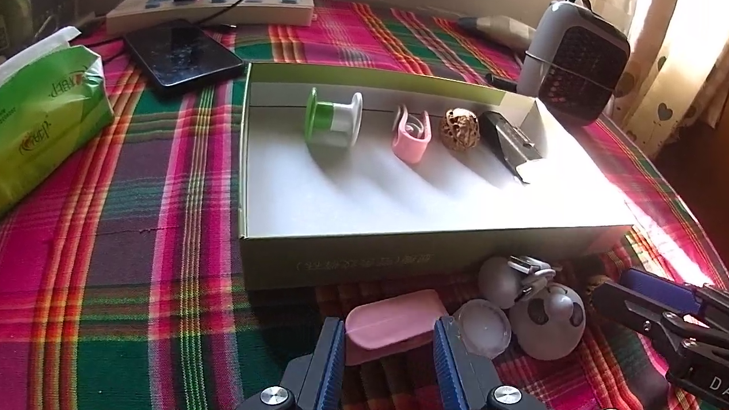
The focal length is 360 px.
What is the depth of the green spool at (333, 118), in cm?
20.9
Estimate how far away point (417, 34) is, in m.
0.425
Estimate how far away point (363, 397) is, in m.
0.131
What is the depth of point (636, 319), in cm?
14.4
